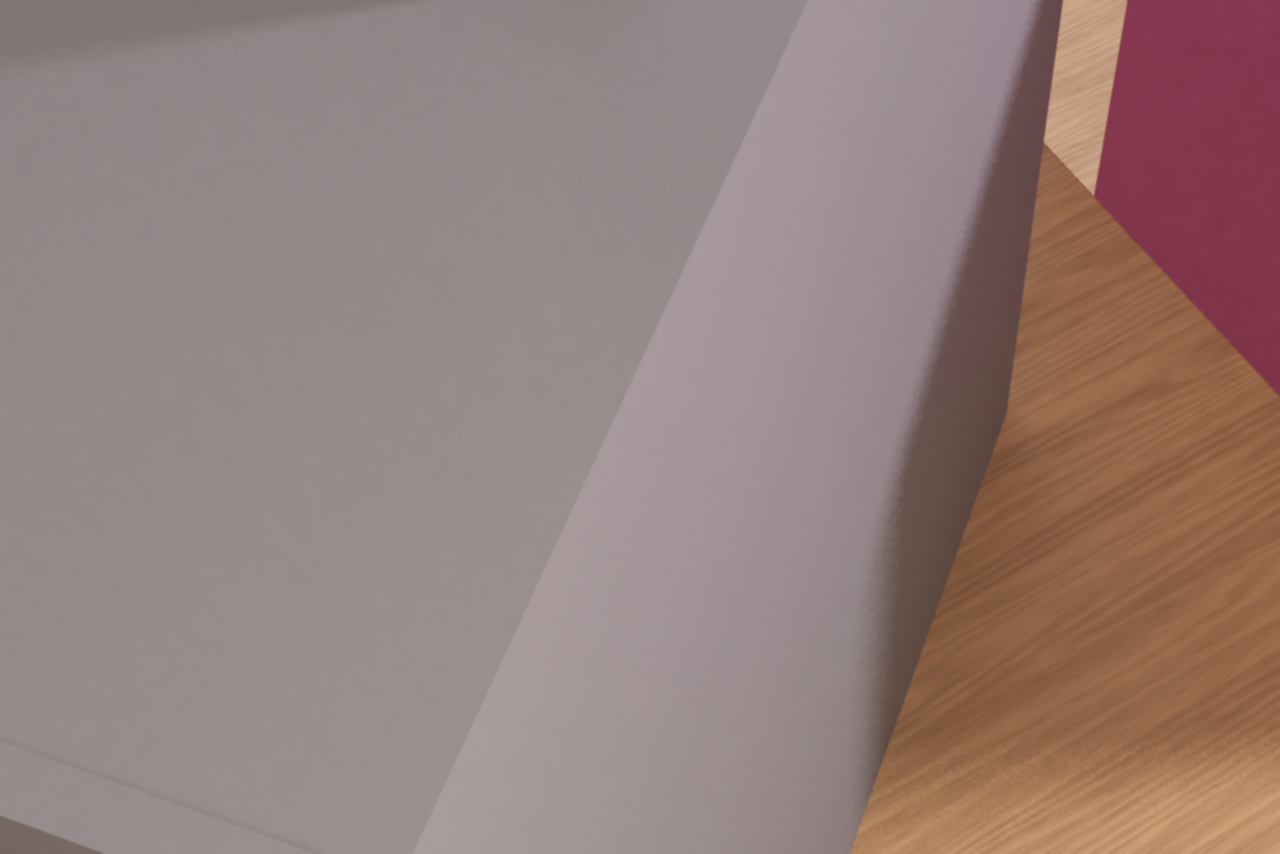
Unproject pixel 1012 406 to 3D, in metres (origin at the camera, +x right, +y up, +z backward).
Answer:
(0.172, 0.009, -1.039)

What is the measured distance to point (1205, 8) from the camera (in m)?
1.205

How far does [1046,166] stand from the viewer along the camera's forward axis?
1.115 metres

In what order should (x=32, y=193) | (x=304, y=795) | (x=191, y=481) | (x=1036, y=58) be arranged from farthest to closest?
(x=1036, y=58), (x=32, y=193), (x=191, y=481), (x=304, y=795)

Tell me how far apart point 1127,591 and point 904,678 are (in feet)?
0.385

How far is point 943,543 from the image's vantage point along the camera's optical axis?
3.069 ft

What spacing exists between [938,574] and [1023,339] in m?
0.160

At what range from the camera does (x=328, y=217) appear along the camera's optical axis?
1.351ft

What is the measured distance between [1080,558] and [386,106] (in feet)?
2.063

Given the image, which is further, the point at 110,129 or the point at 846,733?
the point at 846,733

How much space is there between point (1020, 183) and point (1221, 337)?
25.3cm

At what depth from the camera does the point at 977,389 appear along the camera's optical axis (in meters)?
0.896

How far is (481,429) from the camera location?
1.262ft

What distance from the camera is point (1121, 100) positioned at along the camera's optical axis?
1332mm

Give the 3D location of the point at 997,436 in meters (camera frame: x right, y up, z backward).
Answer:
(0.163, -0.004, -1.027)

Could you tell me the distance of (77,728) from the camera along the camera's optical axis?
0.358 metres

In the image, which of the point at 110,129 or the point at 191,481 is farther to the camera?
the point at 110,129

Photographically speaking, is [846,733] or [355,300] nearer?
[355,300]

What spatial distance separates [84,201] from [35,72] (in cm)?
3.5

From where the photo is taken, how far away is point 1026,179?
2.809ft

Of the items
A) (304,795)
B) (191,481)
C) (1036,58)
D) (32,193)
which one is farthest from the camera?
(1036,58)

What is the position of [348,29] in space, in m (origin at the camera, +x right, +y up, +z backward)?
(-0.057, 0.077, -0.437)

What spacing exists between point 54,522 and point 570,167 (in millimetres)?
113
